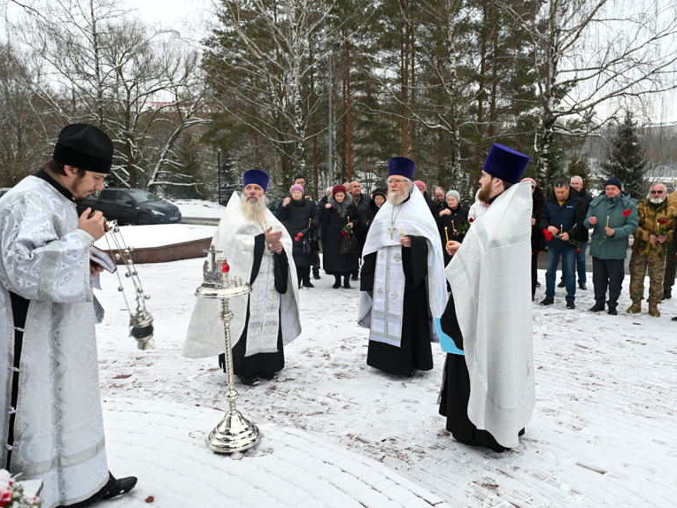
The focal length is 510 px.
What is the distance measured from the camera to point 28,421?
216 centimetres

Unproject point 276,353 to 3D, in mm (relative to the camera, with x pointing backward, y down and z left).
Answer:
(-4668, 915, 568)

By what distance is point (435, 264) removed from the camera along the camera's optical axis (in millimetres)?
4666

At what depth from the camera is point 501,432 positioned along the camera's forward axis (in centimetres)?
309

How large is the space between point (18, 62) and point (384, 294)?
8552 mm

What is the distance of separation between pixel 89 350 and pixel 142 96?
60.5 ft

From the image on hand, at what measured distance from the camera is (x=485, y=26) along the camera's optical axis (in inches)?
627

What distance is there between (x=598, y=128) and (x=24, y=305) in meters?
13.3

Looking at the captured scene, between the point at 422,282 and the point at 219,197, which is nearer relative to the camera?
the point at 422,282

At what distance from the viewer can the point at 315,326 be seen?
6533 millimetres

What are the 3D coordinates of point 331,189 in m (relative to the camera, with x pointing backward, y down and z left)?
(-9.37, -1.19, 0.13)

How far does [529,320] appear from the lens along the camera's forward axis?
3.14m

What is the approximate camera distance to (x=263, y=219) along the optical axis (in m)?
4.63

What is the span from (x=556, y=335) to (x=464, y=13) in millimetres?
13514

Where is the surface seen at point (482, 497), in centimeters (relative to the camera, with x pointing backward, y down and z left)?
(-279, 135, -80)

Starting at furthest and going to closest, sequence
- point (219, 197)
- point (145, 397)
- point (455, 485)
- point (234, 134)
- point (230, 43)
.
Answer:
point (219, 197) → point (234, 134) → point (230, 43) → point (145, 397) → point (455, 485)

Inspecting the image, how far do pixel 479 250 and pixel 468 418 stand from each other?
1079mm

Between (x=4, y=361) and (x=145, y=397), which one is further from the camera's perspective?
(x=145, y=397)

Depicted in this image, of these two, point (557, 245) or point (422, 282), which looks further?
point (557, 245)

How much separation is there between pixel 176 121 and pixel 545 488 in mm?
20993

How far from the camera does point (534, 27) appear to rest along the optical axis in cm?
1168

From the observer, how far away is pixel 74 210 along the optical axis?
234cm

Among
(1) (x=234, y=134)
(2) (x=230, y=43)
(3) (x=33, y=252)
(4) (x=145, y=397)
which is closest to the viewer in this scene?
(3) (x=33, y=252)
